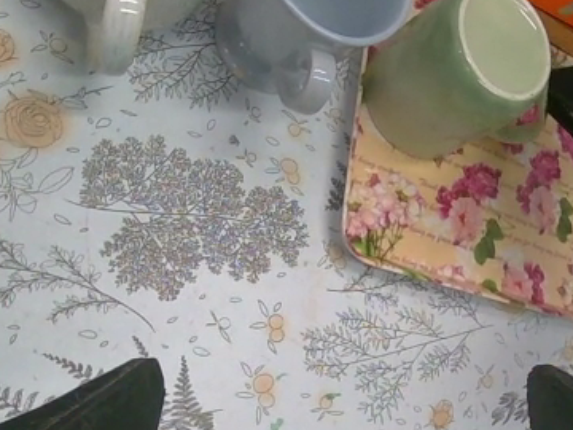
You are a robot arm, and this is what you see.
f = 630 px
Which side edge of the image is the floral tray at 529,226 not close to, left or right? -> left
Suppose two grippers wait at opposite side edges of the image. Which one, left or right, has the shorter reach to the green mug? -> right
Using clock directions with 12 straight ahead, is the green mug nearer 3 o'clock or 9 o'clock for someone in front of the camera facing it? -> 9 o'clock
